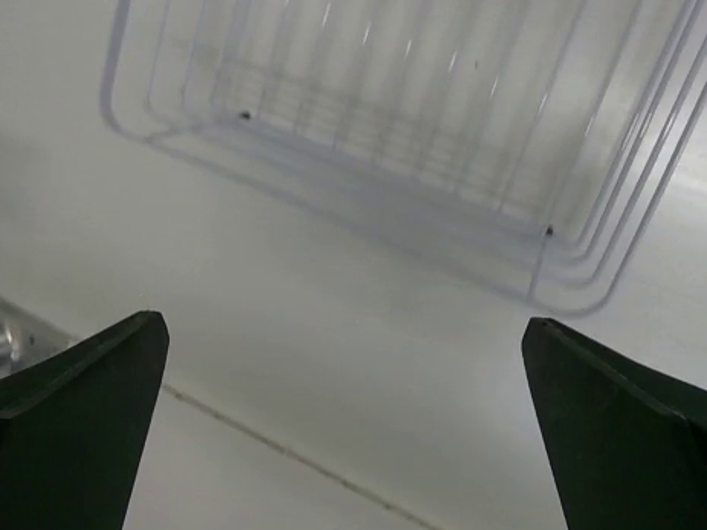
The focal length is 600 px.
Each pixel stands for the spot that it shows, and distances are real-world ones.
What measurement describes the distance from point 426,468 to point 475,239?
17.6 centimetres

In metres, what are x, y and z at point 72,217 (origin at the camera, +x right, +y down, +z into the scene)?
(-0.248, -0.042, 0.525)

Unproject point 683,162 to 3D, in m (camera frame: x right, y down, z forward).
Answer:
(0.196, -0.061, 0.353)

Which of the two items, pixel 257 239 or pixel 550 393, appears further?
pixel 257 239

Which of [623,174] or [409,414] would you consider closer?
[623,174]

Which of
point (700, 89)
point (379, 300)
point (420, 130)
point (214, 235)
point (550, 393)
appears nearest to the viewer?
point (550, 393)

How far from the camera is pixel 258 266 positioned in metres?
0.467

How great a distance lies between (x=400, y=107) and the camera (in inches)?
16.01

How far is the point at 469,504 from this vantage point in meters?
0.444

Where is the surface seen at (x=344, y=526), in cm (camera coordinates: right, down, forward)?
(-0.7, 20.6, 48.0)

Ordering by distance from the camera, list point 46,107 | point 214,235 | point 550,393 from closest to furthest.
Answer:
point 550,393
point 214,235
point 46,107

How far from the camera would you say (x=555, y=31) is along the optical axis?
36.5 cm

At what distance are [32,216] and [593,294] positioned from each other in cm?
47.6

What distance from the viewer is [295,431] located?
48.4 centimetres

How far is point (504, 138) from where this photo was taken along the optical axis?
1.271 ft

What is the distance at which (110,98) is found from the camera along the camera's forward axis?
48.4 cm

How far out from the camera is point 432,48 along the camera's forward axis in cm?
39.2

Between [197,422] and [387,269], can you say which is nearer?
[387,269]

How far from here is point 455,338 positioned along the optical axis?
42.3cm

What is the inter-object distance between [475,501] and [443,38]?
32.6 cm

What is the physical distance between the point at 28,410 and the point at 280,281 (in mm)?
376

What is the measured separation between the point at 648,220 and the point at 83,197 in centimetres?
44.2

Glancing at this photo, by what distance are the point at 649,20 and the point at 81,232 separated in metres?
0.465
